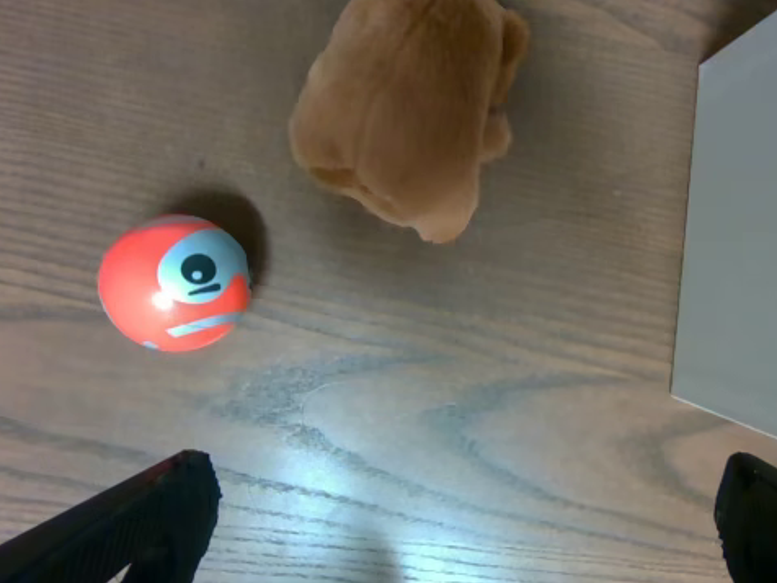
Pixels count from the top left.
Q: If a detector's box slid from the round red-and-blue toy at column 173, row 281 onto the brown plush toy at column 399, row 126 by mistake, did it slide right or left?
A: right
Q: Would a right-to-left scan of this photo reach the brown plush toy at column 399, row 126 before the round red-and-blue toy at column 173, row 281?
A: yes
